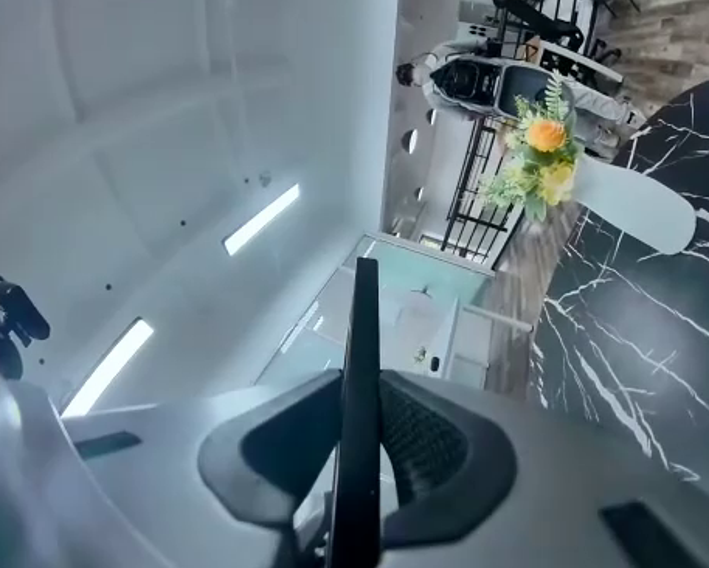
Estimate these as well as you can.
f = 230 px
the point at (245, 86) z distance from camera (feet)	7.1
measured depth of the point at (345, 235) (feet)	13.6
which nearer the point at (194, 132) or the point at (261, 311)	point at (194, 132)
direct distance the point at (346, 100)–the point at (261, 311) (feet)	10.8
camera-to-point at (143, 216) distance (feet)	6.1
